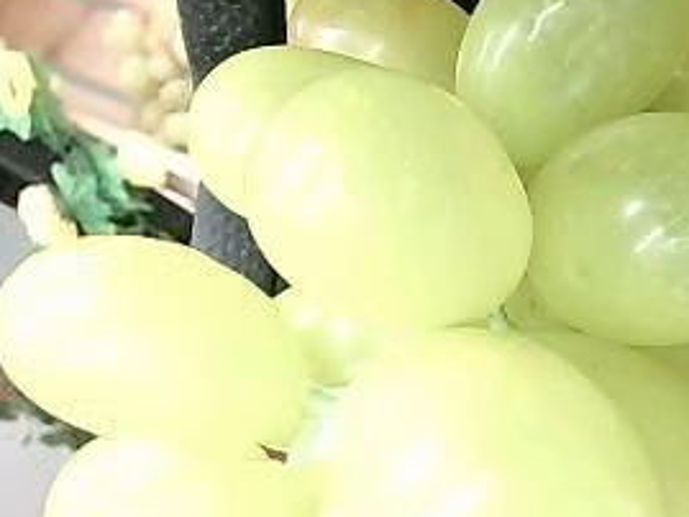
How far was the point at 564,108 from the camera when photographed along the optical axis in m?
0.075

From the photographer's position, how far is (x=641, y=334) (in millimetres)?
76

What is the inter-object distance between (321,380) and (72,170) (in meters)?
0.402

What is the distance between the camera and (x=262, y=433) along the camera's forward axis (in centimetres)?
8.4

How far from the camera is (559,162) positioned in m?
0.076

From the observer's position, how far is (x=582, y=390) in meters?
0.067

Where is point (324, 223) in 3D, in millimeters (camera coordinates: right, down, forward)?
(-2, -3, 70)

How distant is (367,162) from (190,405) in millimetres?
32

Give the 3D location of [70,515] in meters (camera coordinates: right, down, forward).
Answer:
(-0.029, 0.027, 0.087)

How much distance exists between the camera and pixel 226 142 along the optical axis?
0.296 feet

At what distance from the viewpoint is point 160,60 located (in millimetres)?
544

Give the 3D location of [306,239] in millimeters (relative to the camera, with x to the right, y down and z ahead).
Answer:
(-3, -2, 72)

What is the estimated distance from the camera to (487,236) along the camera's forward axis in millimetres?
71

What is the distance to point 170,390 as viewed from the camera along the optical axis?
8.1 centimetres

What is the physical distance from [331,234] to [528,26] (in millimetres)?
28
